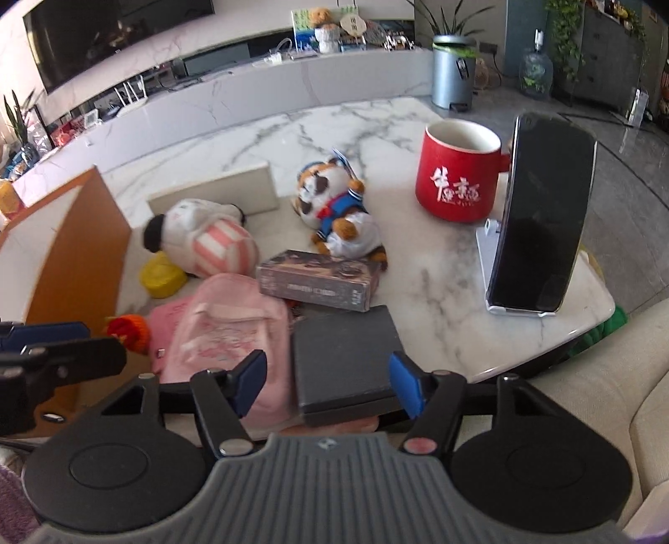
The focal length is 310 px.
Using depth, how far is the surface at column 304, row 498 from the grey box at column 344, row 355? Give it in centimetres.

Roughly 15.4 cm.

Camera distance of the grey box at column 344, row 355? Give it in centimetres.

Roughly 19.6 cm.

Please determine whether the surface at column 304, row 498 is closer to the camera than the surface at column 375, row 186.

Yes.

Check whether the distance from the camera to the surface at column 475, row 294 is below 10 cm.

No.

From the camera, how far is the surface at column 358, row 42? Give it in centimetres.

Roughly 140.5 cm.

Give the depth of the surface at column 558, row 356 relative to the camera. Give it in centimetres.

Roughly 22.9 cm.

